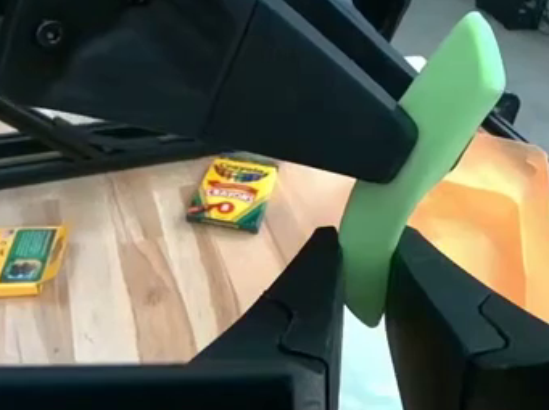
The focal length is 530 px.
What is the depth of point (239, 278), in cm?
46.6
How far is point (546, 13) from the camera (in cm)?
344.8
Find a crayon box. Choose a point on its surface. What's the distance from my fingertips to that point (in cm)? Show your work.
Where the fingertips would meet: pixel (372, 255), depth ≈ 10.9 cm
Crayon box: pixel (235, 192), depth ≈ 54.3 cm
Ahead = object depth − fingertip depth = 54.3 − 10.9 = 43.4 cm
Right of the fingertips ≈ -9.8 cm
Down from the fingertips ≈ 0.9 cm
Straight-line distance = √(ahead² + right² + down²) = √(43.4² + (-9.8)² + 0.9²) = 44.5 cm
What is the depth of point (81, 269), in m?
0.46
